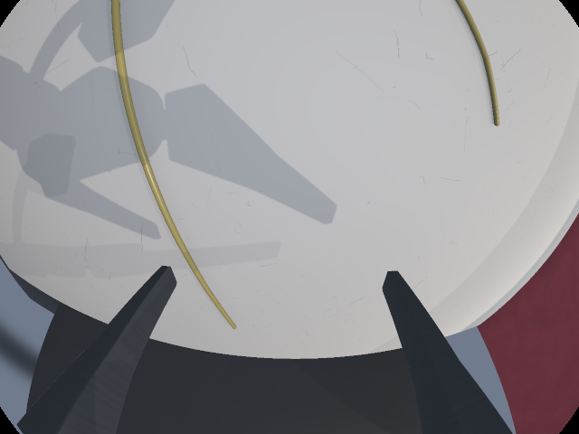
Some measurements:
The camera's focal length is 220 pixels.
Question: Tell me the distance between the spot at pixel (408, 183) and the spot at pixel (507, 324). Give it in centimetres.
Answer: 78.9 cm or so.

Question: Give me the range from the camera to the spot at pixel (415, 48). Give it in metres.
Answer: Estimated at 0.064 m.

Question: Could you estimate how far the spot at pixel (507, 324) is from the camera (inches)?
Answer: About 14.8 in from the camera.

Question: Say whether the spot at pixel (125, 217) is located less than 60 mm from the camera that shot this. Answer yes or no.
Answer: no

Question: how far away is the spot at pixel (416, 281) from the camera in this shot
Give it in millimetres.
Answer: Roughly 176 mm from the viewpoint.

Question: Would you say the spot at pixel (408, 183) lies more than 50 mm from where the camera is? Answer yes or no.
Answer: yes

